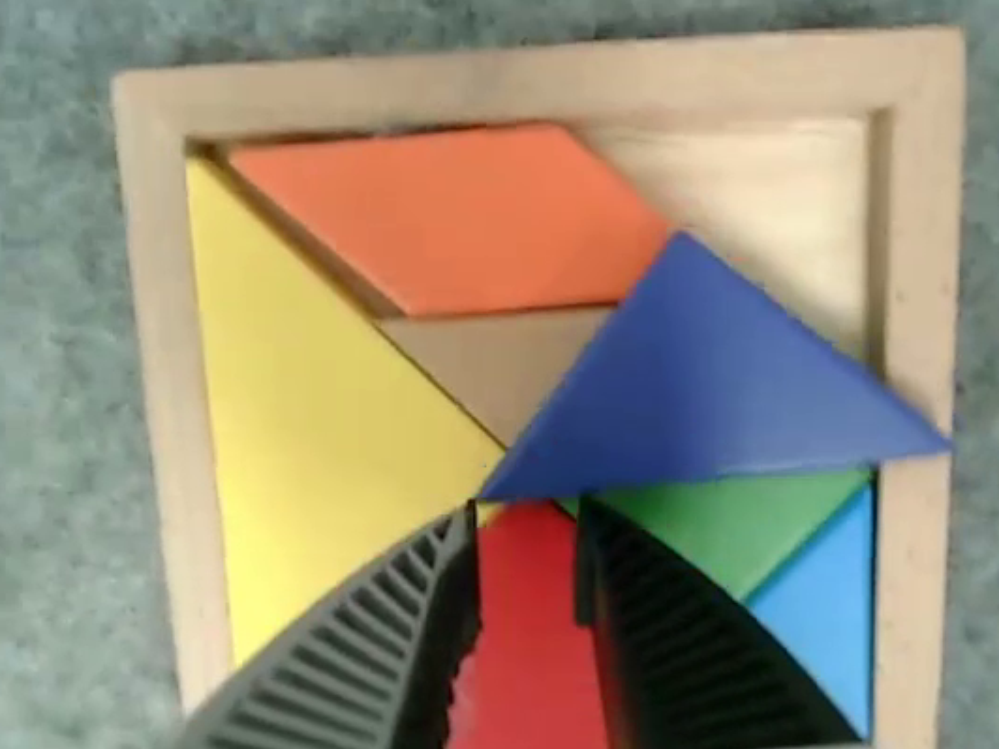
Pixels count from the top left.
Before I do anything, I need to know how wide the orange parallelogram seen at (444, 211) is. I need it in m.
0.026 m
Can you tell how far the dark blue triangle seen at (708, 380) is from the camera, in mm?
120 mm
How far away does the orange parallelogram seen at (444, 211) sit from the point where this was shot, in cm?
12.2 cm
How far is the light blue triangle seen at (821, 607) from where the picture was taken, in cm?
12.8 cm
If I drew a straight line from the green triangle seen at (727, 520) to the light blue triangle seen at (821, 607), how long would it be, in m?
0.020 m
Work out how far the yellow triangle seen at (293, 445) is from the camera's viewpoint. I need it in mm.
128 mm
